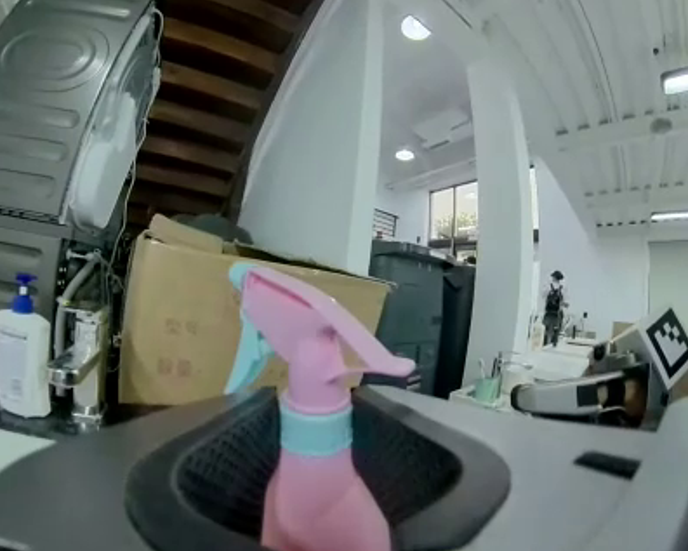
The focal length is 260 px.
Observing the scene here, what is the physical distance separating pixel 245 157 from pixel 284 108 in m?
0.468

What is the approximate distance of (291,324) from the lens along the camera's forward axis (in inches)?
3.99

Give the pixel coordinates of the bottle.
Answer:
(322, 518)

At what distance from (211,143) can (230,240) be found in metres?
1.054

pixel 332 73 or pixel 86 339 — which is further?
pixel 332 73

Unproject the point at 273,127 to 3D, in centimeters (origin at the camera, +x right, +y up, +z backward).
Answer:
(-52.6, 114.6, -179.8)

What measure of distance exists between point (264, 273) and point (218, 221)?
1.271 metres

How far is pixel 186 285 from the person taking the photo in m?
0.373

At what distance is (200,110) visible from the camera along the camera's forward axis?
144.7cm

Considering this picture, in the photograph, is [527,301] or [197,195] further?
[197,195]

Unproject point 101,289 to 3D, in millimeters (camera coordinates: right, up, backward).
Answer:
(-827, -57, -683)

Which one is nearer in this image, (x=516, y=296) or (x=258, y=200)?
(x=516, y=296)

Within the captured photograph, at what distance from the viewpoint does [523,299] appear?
1.174 m

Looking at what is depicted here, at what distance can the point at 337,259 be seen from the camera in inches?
34.38

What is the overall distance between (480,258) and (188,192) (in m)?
2.170

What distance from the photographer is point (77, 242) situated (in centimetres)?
48.1

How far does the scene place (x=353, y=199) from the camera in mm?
845

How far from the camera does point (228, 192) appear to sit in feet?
6.592
